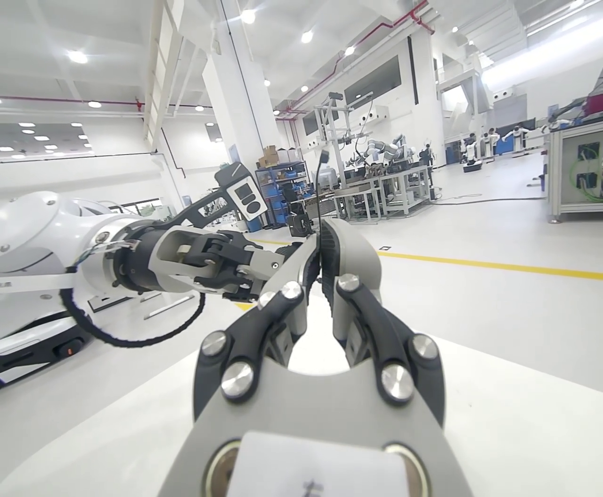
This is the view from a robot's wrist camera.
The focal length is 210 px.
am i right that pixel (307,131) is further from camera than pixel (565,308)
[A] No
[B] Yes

B

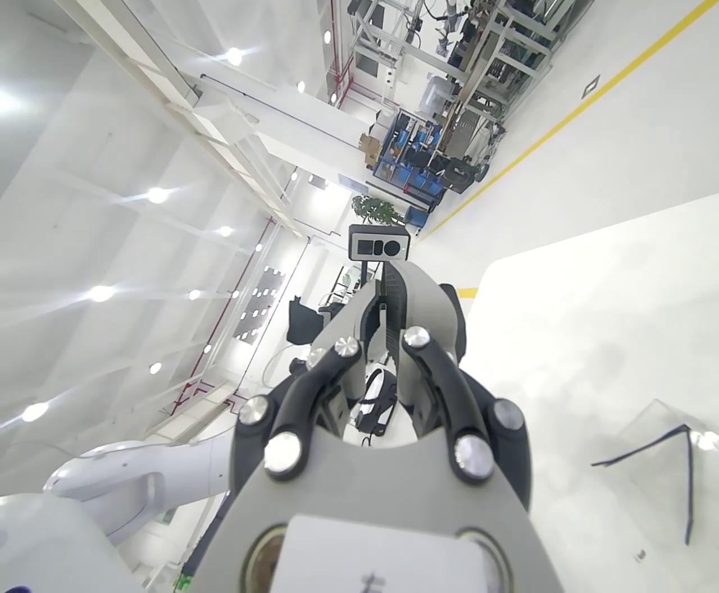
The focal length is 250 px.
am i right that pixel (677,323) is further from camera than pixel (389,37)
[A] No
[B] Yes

A

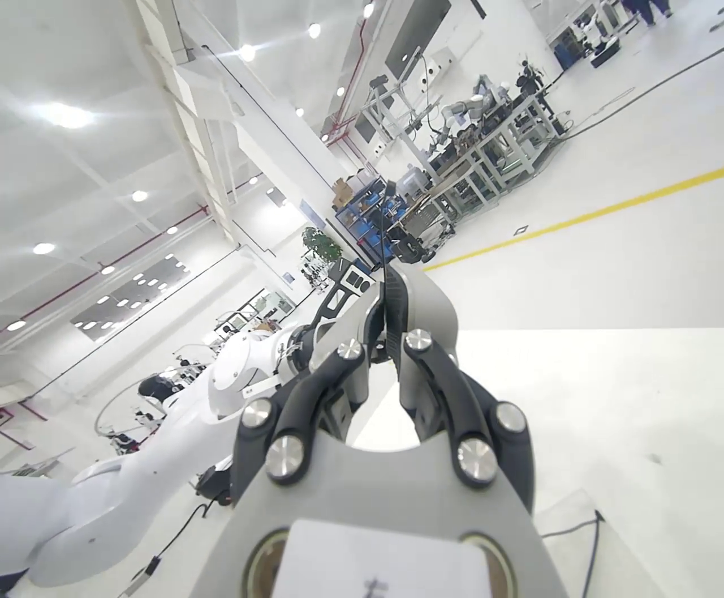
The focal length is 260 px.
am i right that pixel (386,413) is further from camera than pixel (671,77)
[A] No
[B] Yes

A

